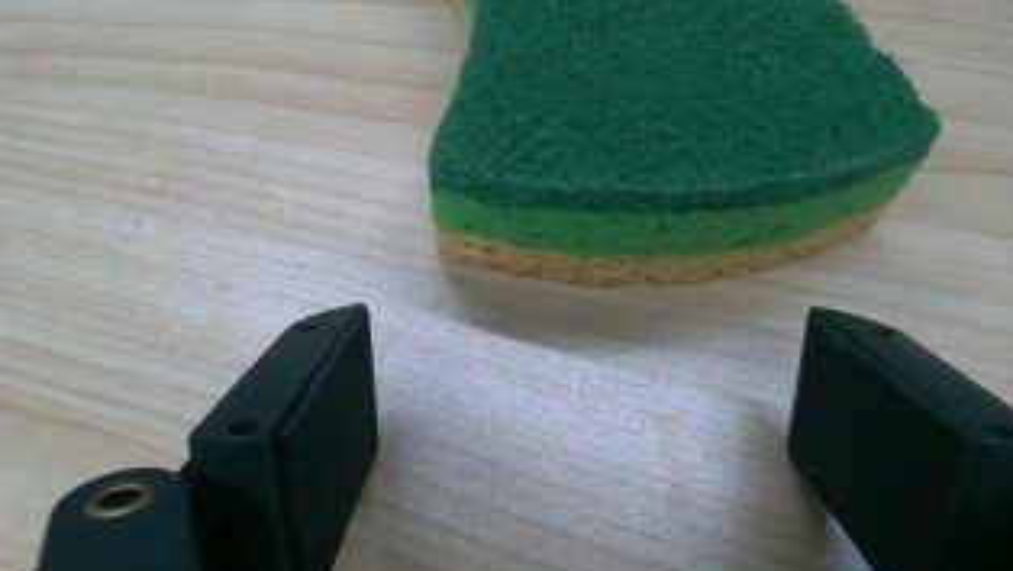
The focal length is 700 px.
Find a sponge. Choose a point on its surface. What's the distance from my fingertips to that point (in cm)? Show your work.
Where the fingertips would meet: at (583, 372), depth: about 11.2 cm
Sponge: at (688, 130), depth: about 10.1 cm
Ahead = object depth - fingertip depth = 10.1 - 11.2 = -1.1 cm
Right of the fingertips: about 1.4 cm
Down from the fingertips: about -3.6 cm
Straight-line distance = sqrt(ahead^2 + right^2 + down^2) = sqrt((-1.1)^2 + 1.4^2 + (-3.6)^2) = 4.0 cm
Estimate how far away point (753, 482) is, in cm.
10.4
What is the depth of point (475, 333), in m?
0.116
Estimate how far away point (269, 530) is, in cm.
6.4
